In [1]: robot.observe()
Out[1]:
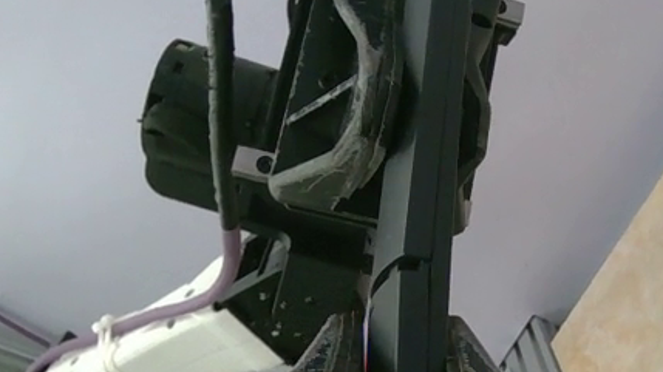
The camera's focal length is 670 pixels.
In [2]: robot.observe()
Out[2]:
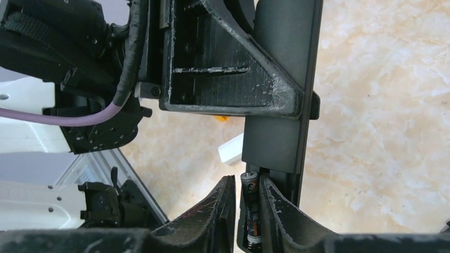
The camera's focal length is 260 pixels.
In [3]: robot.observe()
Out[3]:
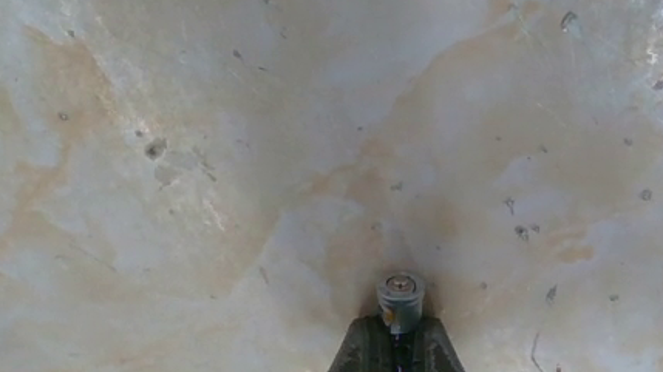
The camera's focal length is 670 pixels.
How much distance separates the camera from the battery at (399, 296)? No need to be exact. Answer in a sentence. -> The estimated depth of the battery at (399, 296) from the camera is 0.14 metres.
